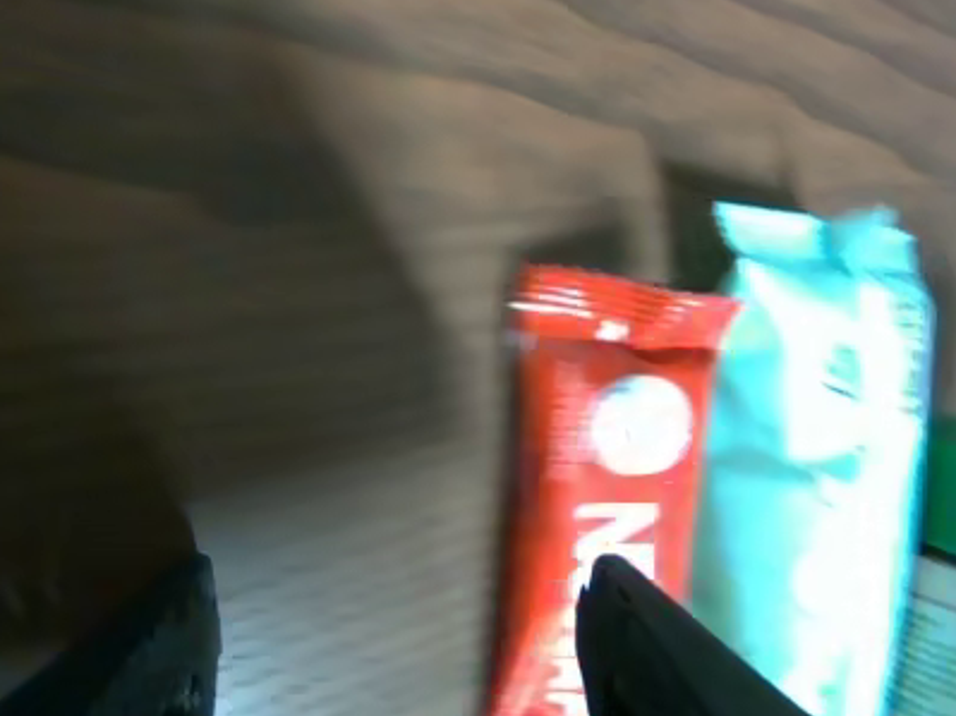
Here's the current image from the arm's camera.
Query: Which object has less sideways clearance from the picture's left border, the green-edged wipes pack at (820,403) or the red sachet at (616,336)?
Result: The red sachet
Query: In standard image pixel coordinates, would the check x(the green-edged wipes pack at (820,403)) < x(the red sachet at (616,336)) pass?
Result: No
